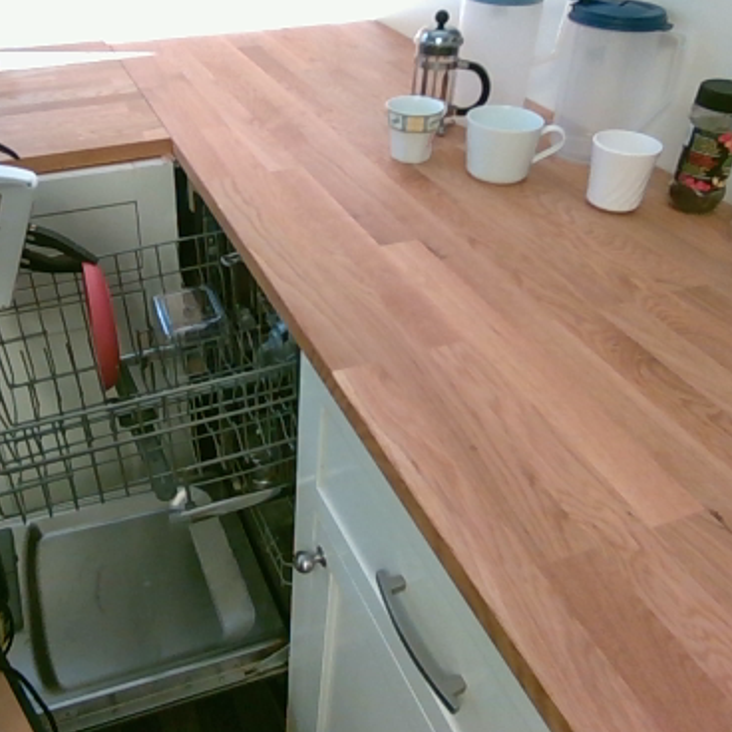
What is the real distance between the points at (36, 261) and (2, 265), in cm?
4.5
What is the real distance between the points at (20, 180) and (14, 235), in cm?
8.0
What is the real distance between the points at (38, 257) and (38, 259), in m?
0.003
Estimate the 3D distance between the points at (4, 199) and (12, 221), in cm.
3.2
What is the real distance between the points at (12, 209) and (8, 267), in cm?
8.7
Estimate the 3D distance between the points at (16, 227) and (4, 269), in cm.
6.7
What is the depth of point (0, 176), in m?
0.996
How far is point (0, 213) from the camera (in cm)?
102.0
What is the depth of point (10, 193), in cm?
100.8
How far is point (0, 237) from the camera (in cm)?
103.7
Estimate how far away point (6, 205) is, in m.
1.015
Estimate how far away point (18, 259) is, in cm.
106.2
